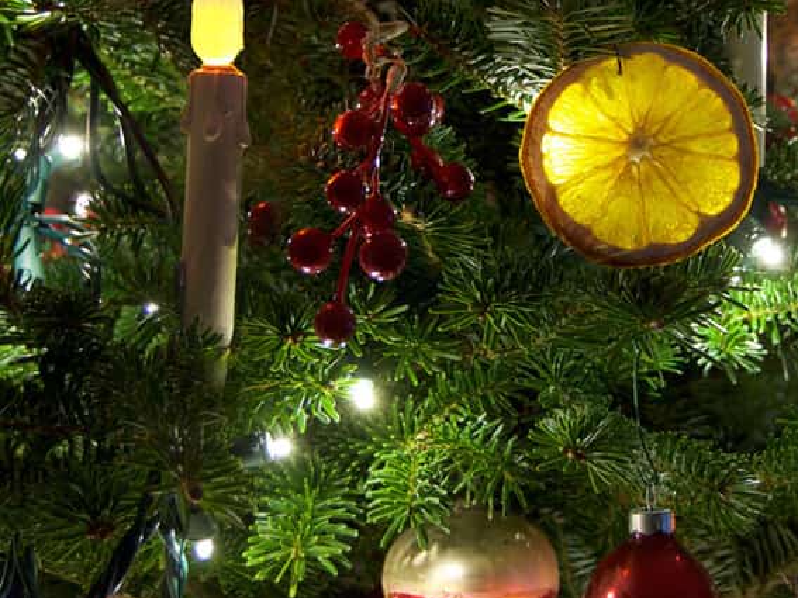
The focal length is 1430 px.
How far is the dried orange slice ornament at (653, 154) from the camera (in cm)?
62.3
